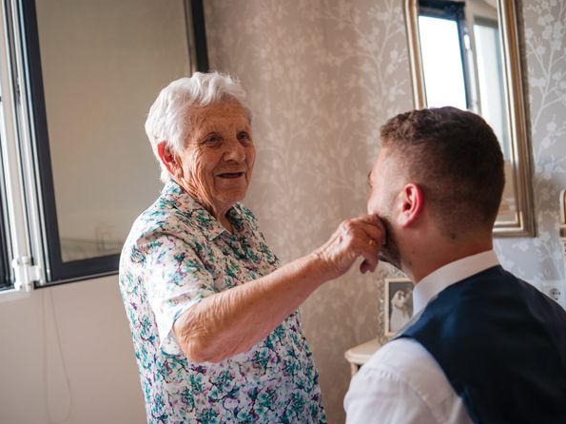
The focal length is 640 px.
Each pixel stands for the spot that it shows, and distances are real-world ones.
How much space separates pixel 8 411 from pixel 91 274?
535mm

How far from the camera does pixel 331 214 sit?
302 centimetres

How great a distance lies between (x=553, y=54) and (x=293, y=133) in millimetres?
1110

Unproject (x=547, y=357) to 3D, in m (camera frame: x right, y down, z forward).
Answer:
(0.39, 0.21, 0.94)

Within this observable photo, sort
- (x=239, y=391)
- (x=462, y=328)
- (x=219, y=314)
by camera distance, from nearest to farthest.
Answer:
(x=462, y=328)
(x=219, y=314)
(x=239, y=391)

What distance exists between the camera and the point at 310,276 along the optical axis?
1.14m

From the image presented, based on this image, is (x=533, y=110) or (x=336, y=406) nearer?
(x=533, y=110)

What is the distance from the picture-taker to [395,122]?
1.08m

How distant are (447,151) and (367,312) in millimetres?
2064

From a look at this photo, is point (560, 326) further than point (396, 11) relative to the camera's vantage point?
No

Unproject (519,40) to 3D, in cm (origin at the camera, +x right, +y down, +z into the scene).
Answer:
(89, -64, 241)

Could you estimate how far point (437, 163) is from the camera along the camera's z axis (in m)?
1.02

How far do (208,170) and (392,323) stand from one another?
4.51ft

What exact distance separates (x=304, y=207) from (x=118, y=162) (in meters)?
0.88

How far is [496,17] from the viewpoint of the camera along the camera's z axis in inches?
95.7

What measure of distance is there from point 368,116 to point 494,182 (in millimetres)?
1916

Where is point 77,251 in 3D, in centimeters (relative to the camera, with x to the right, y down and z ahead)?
(-74, 14, 231)

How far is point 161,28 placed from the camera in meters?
2.72

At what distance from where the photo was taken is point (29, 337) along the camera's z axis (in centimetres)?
216

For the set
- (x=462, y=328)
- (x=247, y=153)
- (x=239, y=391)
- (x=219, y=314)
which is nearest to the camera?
(x=462, y=328)

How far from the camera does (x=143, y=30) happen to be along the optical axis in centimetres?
265

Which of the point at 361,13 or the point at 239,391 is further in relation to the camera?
the point at 361,13

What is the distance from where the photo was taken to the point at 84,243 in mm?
2336
